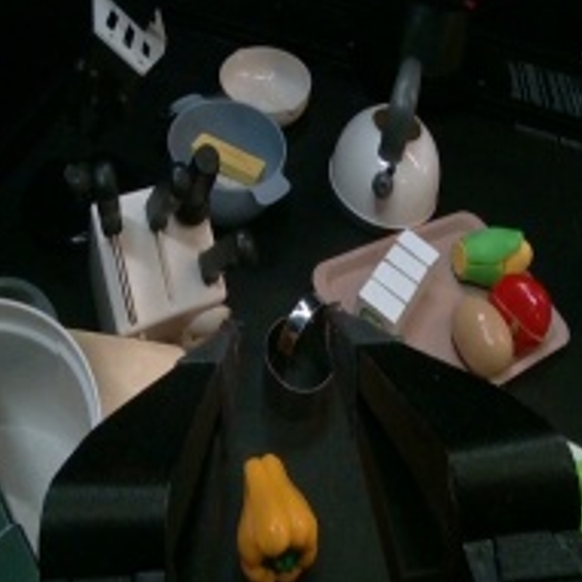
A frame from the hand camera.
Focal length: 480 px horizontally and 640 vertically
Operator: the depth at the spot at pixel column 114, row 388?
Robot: 32 centimetres from the camera.
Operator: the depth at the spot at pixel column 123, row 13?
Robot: 36 centimetres from the camera.
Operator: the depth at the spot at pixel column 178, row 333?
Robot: 39 centimetres from the camera.
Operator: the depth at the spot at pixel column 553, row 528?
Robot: 6 centimetres from the camera.
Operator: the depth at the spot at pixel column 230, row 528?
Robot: 37 centimetres from the camera.
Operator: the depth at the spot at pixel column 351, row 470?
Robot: 41 centimetres from the camera.
